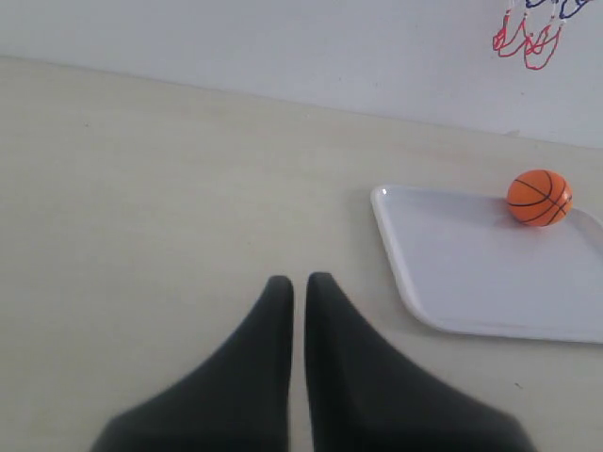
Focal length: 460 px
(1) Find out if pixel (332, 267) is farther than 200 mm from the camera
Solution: yes
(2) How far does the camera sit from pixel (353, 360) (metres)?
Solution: 0.076 m
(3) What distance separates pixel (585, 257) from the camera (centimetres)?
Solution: 48.3 cm
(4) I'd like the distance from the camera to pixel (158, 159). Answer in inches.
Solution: 19.7 in
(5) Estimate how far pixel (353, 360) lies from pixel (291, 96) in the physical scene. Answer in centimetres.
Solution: 64.8 cm
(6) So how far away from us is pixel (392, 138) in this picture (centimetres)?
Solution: 65.4 cm
